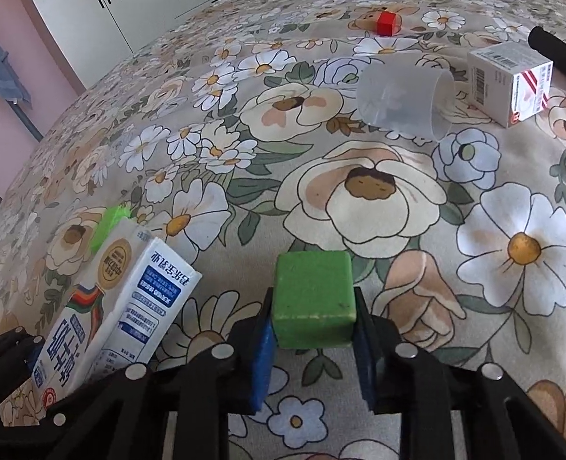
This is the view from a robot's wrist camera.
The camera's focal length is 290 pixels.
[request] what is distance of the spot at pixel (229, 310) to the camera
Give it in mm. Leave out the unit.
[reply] 140
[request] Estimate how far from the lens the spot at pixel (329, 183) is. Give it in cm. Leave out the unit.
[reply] 16.5
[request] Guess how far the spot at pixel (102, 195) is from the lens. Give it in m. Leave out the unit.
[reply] 0.254
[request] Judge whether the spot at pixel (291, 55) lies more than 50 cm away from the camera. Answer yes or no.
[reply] No
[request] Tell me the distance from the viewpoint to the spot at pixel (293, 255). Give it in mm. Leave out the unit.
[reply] 112
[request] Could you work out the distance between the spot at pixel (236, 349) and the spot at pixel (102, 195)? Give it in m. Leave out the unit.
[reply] 0.252
